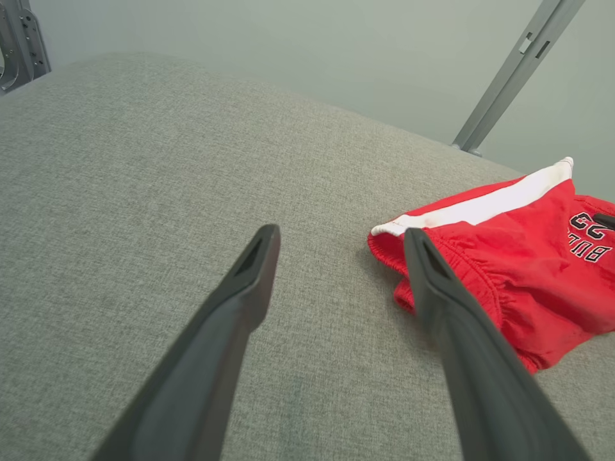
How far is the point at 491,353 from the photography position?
64 millimetres

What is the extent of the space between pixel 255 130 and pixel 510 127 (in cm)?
61.9

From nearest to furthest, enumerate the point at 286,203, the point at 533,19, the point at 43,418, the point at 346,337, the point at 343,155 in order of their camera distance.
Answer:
the point at 43,418
the point at 346,337
the point at 286,203
the point at 343,155
the point at 533,19

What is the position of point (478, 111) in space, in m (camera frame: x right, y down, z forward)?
(0.368, -0.258, 0.639)

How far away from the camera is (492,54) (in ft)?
1.84

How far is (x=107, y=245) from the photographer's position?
189 millimetres

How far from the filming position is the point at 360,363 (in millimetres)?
179

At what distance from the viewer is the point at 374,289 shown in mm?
211

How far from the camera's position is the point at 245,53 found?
0.59 m

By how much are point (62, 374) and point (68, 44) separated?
72.6cm

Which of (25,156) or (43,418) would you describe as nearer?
(43,418)

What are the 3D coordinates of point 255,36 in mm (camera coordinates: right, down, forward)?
(-95, -354, 563)

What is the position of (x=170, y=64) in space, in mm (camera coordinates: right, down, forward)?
(-149, -180, 341)

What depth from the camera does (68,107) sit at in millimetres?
260

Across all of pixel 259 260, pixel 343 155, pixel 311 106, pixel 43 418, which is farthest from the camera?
pixel 311 106

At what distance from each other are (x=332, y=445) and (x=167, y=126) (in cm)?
26.1

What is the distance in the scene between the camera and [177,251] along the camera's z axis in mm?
196

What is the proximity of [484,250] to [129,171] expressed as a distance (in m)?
0.26

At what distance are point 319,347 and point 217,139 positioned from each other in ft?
0.63

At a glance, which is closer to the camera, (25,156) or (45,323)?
(45,323)

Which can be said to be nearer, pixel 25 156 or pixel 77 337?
pixel 77 337

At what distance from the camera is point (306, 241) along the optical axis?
0.22 meters

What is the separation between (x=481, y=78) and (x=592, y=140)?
0.29 m
